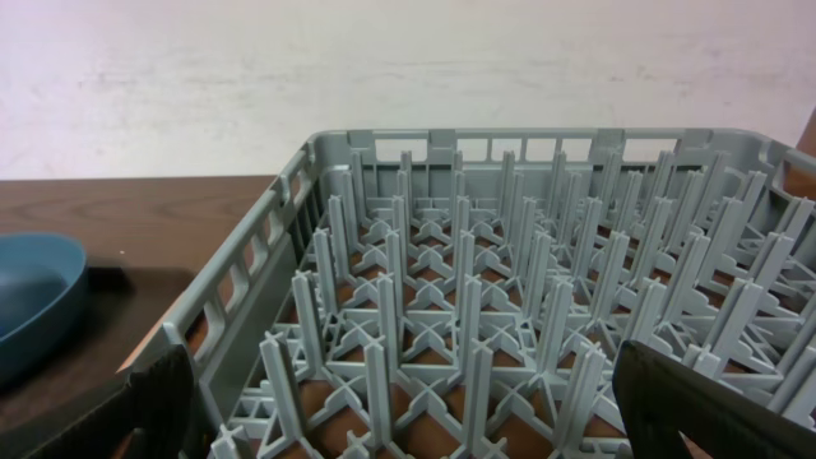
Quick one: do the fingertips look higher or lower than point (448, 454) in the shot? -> In the shot, the fingertips appear higher than point (448, 454).
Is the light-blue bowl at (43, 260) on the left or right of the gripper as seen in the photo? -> Left.
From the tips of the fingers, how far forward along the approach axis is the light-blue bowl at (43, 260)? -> 265 mm ahead.
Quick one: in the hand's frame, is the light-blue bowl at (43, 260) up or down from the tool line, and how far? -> You'd move 118 mm down.
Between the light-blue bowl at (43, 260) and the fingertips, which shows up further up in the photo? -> In the photo, the light-blue bowl at (43, 260) appears further up.
